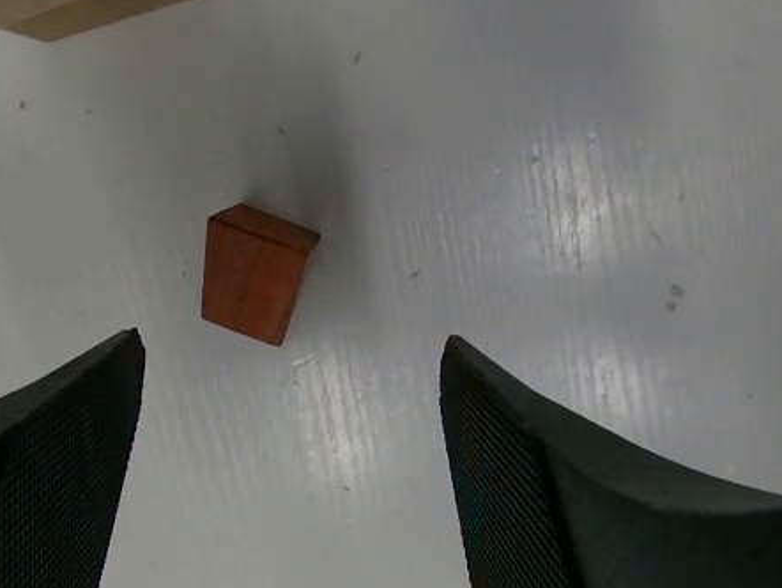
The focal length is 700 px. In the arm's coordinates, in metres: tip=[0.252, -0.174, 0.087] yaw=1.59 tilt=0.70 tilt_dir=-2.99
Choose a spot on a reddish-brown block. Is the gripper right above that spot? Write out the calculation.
Reddish-brown block: pixel (257, 254)
Where the gripper would land: (329, 276)
Error right in the image ≈ -0.016 m
Error up in the image ≈ 0.012 m
Image right, in the arm's axes = (cos(yaw), sin(yaw)) = (cos(1.59), sin(1.59)) = (-0.019, 1.000)
Image up, in the arm's axes = (-sin(yaw), cos(yaw)) = (-1.000, -0.019)
Move = error right × image right + error up × image up = -0.016 × (-0.019, 1.000) + 0.012 × (-1.000, -0.019) = (-0.012, -0.016) m
Goal = tip + move = (0.252, -0.174) + (-0.012, -0.016) = (0.240, -0.190) m
Length of the move = √((-0.012)² + (-0.016)²) = 0.02000 m
Lined up (within 0.02 m)? 0.02000 ≥ 0.02, so no
